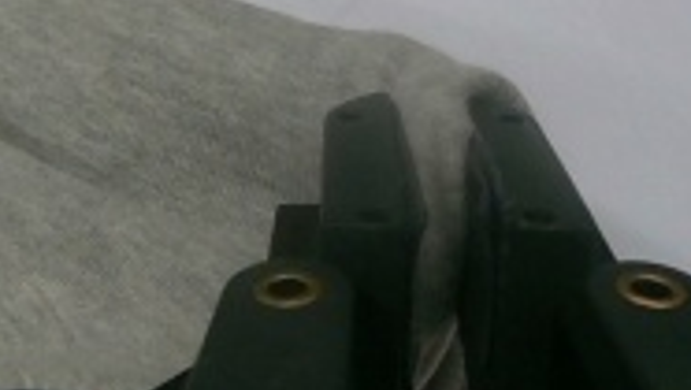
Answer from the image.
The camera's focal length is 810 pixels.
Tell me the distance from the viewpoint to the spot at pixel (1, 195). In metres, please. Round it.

0.17 metres

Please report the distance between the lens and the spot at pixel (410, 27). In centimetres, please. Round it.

19 centimetres

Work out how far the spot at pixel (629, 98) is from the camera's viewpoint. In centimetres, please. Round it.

17 centimetres

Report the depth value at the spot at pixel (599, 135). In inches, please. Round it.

7 inches

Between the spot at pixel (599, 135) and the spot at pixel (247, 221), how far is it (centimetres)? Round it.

7 centimetres

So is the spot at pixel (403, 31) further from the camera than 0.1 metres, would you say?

yes

